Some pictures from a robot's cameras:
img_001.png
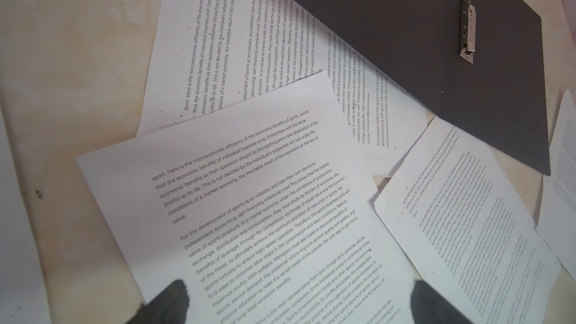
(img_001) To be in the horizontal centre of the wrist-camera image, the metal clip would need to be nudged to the left.
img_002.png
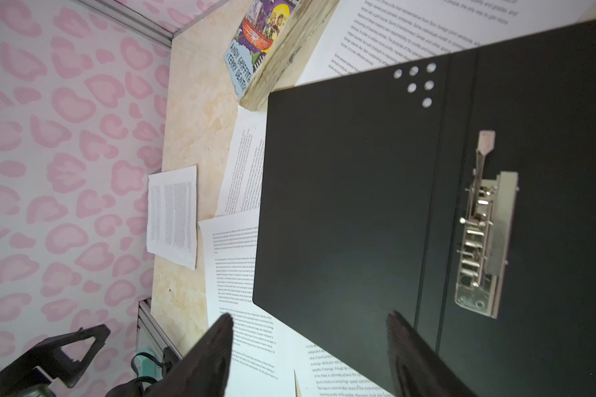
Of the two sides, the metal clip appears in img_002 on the right.
